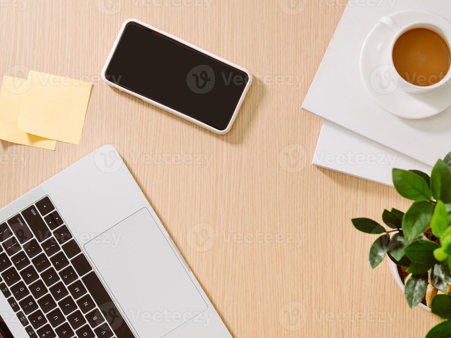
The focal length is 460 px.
the yellow sticky note at pixel (55, 107) z-depth (mm): 548
distance the white phone case at pixel (168, 108) to the white plant pot at pixel (400, 281) (mm): 317
the white smartphone at pixel (176, 76) camera range (mm): 533
the spot at (285, 151) depth (from camera) (mm): 538
distance between the white smartphone at pixel (176, 76) and the white coffee cup at pixel (435, 28) (mm): 285
